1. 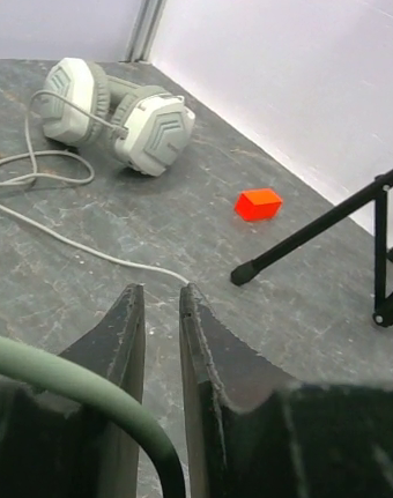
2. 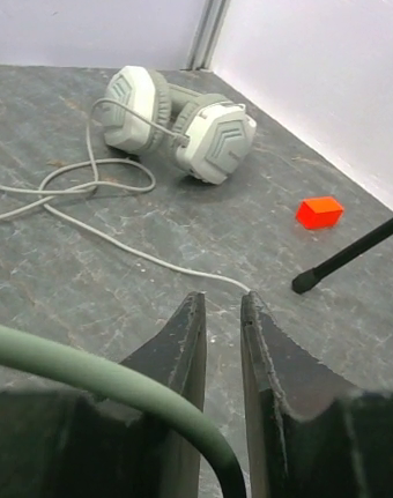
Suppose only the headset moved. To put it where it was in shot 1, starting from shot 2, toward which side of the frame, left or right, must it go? Left
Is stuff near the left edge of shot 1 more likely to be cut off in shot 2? No
